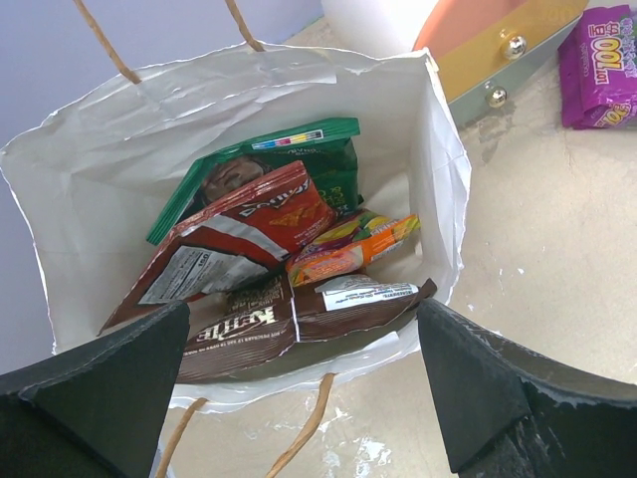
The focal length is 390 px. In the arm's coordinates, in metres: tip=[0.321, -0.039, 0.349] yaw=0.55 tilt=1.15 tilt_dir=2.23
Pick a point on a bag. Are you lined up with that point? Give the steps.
Bag: pixel (94, 174)
Where the gripper would land if lowered straight down: (344, 329)
Gap right in the picture ≈ -0.166 m
Gap up in the picture ≈ 0.104 m
Picture right, in the arm's axes = (cos(yaw), sin(yaw)) = (cos(0.55), sin(0.55)) = (0.853, 0.523)
Picture up, in the arm's axes = (-sin(yaw), cos(yaw)) = (-0.523, 0.853)
Move = gap right * picture right + gap up * picture up = -0.166 * (0.853, 0.523) + 0.104 * (-0.523, 0.853) = (-0.196, 0.002) m
New position = tip + move = (0.321, -0.039) + (-0.196, 0.002) = (0.125, -0.037) m
Distance to move = sqrt((-0.196)^2 + 0.002^2) = 0.196 m
Lined up (within 0.02 m)? 0.196 >= 0.02, so no
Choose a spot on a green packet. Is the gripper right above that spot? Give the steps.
Green packet: pixel (321, 143)
Where the gripper would land if lowered straight down: (344, 329)
Gap right in the picture ≈ -0.019 m
Gap up in the picture ≈ 0.147 m
Picture right, in the arm's axes = (cos(yaw), sin(yaw)) = (cos(0.55), sin(0.55)) = (0.853, 0.523)
Picture up, in the arm's axes = (-sin(yaw), cos(yaw)) = (-0.523, 0.853)
Move = gap right * picture right + gap up * picture up = -0.019 * (0.853, 0.523) + 0.147 * (-0.523, 0.853) = (-0.093, 0.115) m
New position = tip + move = (0.321, -0.039) + (-0.093, 0.115) = (0.228, 0.076) m
Distance to move = sqrt((-0.093)^2 + 0.115^2) = 0.148 m
Lined up (within 0.02 m)? 0.148 >= 0.02, so no
